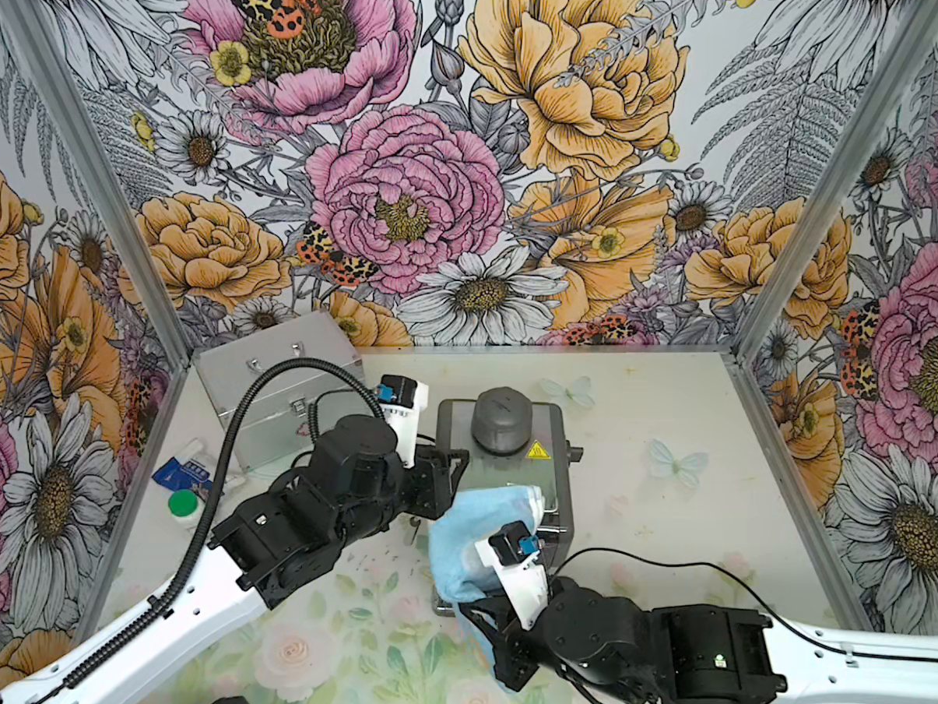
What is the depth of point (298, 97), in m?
0.885
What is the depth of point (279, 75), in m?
0.860
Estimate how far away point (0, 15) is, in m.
0.759
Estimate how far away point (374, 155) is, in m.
0.954
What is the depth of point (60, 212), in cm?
88.1
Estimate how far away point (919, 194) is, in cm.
82.2
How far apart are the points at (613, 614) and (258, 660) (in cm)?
60.1
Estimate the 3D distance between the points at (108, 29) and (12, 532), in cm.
69.4
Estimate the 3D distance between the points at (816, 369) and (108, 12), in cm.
124.0
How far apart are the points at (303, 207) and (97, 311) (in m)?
0.383
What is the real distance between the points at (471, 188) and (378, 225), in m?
0.177
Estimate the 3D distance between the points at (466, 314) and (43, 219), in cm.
72.8
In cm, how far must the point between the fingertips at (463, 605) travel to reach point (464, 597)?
3.8
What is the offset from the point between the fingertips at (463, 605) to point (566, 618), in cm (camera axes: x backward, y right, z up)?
17.6, 7.4, 4.9
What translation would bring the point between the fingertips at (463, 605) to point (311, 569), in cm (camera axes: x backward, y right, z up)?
14.2, -13.2, 7.8
